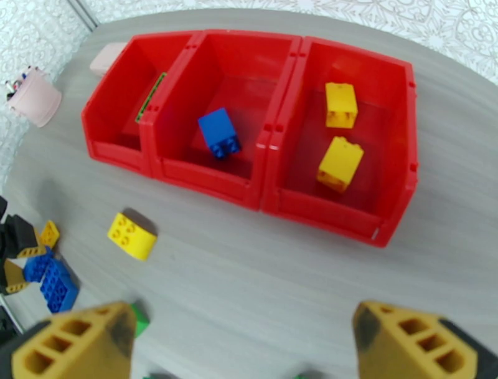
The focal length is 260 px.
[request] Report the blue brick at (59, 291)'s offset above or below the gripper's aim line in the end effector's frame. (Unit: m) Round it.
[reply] The TCP, moving up or down in the end effector's frame to center on the blue brick at (59, 291), needs to go 0.16 m down.
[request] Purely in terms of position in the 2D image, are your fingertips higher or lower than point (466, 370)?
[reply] In the 2D image, the fingertips appear higher than point (466, 370).
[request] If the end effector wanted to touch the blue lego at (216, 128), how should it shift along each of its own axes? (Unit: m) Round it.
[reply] The fingertips will meet the blue lego at (216, 128) after a gripper-frame move of 0.03 m to the left, 0.02 m up and 0.21 m forward.
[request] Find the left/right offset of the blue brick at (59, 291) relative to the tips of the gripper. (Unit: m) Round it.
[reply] 0.26 m to the left or so.
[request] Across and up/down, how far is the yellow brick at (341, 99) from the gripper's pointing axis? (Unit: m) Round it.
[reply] In the tool frame, pointing the fingers straight at the yellow brick at (341, 99) calls for a shift of 0.10 m to the right and 0.06 m up.
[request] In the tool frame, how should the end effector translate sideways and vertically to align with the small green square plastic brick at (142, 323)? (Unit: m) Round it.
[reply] It's 0.12 m to the left and 0.15 m down in the gripper's frame.
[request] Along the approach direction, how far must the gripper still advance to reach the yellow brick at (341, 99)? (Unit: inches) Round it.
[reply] Roughly 8 in.
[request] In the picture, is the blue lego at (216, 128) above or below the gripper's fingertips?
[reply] The blue lego at (216, 128) appears above the gripper's fingertips in the picture.
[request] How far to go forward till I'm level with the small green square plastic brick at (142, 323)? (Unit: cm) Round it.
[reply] Estimated 9 cm.
